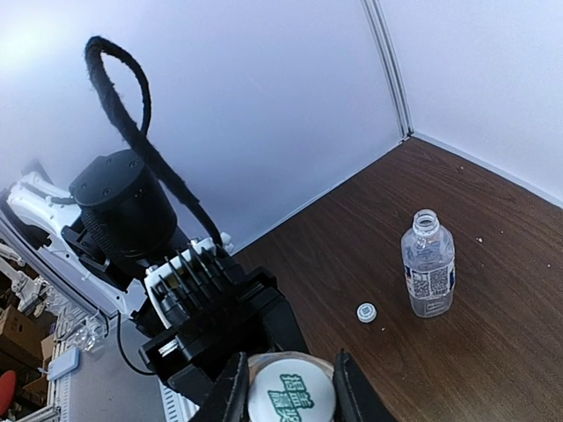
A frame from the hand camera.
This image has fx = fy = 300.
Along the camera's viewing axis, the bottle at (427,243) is 0.311 m out.
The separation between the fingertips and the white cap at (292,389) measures 0.011 m.
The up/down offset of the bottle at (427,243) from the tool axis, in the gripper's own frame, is 0.074 m down.
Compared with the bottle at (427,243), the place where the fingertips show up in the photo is lower.
